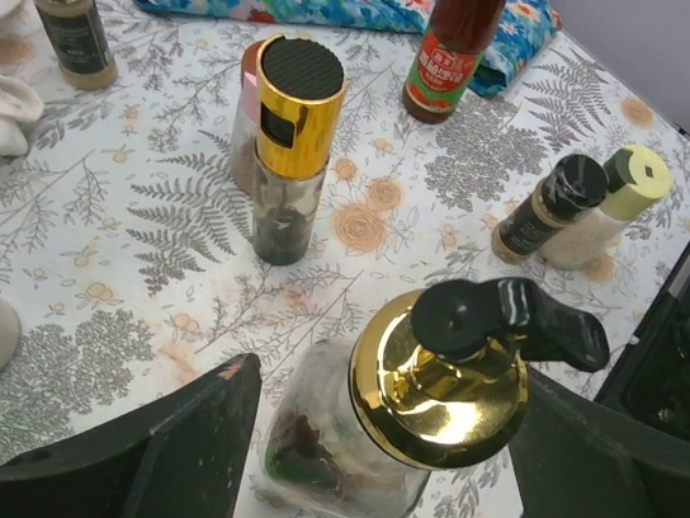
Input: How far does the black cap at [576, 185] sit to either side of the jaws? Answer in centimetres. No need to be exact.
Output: right by 13 cm
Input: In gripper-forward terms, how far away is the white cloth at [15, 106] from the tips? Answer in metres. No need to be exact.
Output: 0.24 m
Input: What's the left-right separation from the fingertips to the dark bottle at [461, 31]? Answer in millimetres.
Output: right by 59 mm
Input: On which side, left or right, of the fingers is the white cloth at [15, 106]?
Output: left
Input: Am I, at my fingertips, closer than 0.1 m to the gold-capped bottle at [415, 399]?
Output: yes
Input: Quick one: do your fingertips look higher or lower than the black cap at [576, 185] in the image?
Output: lower
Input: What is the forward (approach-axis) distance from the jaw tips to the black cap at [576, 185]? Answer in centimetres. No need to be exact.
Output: 20 cm
